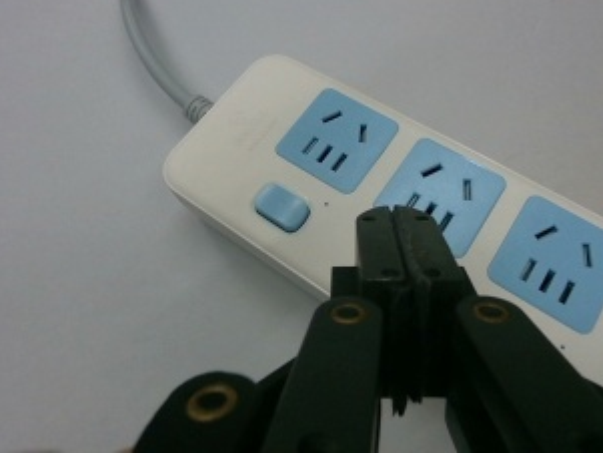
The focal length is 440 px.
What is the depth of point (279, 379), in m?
0.07
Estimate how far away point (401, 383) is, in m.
0.08
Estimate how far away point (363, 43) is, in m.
0.21
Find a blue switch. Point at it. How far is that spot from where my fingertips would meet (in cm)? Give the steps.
Where the fingertips would meet: at (393, 241), depth ≈ 11.4 cm
Blue switch: at (283, 211), depth ≈ 14.6 cm
Forward = object depth - fingertip depth = 14.6 - 11.4 = 3.2 cm
Right of the fingertips ≈ -3.4 cm
Down from the fingertips ≈ -0.8 cm
Total distance = √(forward² + right² + down²) = √(3.2² + (-3.4)² + (-0.8)²) = 4.7 cm
